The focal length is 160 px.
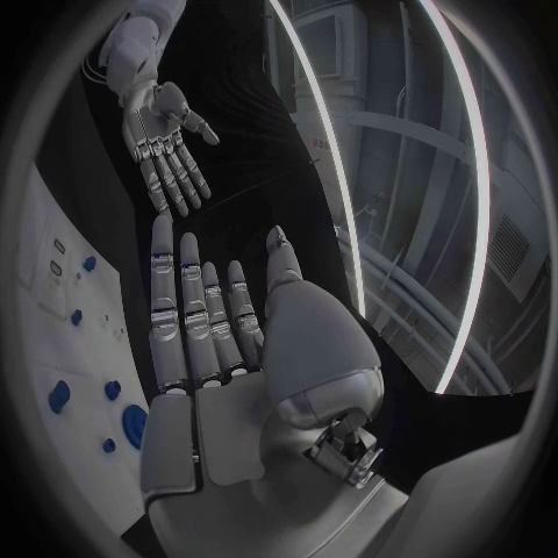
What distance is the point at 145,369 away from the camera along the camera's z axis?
0.816ft

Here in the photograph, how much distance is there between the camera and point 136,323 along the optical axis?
28.6 centimetres
